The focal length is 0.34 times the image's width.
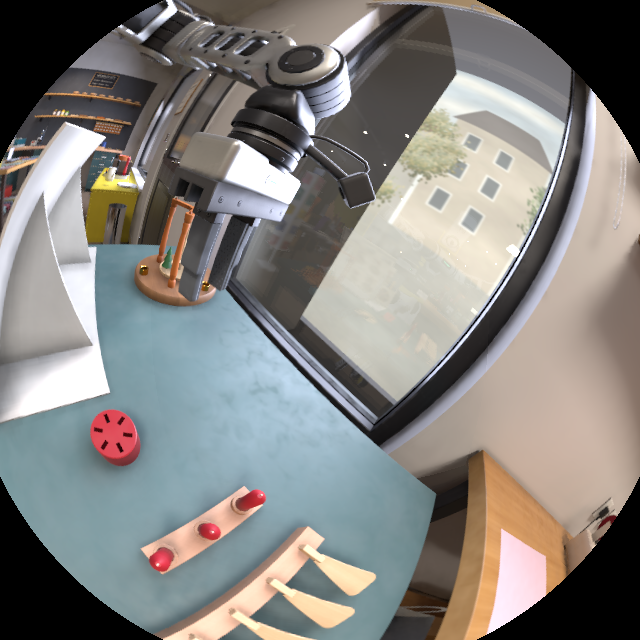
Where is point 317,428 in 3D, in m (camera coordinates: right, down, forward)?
(-0.004, 0.167, 0.303)

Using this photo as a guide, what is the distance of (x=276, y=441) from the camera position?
250mm

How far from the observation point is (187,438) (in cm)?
18.7

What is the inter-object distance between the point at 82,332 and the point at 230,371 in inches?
9.27

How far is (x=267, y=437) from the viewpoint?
0.248 metres

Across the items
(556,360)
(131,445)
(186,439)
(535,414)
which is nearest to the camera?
(131,445)

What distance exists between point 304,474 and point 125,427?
0.217m

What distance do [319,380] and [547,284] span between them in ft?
1.934

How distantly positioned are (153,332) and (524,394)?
64.4 centimetres

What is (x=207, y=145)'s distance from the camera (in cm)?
8.6

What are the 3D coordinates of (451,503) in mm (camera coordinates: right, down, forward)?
(260, 362, 255)

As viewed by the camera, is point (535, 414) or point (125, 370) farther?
point (535, 414)

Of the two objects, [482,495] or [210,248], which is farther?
[482,495]

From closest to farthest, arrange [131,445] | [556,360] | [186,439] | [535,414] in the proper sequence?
[131,445] → [186,439] → [556,360] → [535,414]

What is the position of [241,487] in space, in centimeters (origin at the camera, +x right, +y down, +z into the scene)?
(-8.6, 18.4, 17.4)

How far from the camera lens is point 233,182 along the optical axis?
0.346 ft

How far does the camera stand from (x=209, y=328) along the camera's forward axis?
1.158 ft

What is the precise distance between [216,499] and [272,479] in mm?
73

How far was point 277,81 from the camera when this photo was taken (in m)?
0.083

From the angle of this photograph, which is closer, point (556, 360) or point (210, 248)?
point (210, 248)

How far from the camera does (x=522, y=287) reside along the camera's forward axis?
293mm

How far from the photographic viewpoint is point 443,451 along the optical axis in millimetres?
335

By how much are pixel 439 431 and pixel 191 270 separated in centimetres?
46.8
